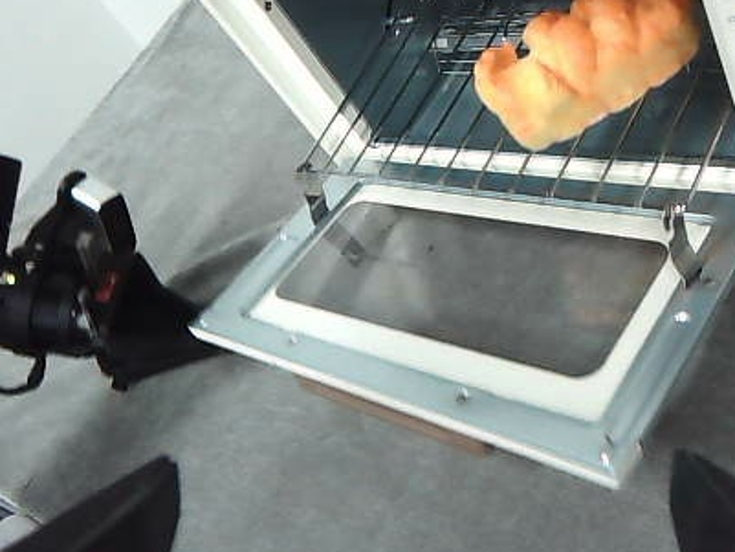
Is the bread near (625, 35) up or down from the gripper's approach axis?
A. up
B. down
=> A.
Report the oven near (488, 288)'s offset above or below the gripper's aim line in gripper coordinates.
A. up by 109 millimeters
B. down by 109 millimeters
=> B.
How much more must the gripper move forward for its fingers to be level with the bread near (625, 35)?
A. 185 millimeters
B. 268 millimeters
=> B.
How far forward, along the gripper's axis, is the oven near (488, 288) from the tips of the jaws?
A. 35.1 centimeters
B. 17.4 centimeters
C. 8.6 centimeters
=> A.
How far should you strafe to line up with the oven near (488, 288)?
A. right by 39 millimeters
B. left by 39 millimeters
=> A.
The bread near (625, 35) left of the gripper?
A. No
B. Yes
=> A.
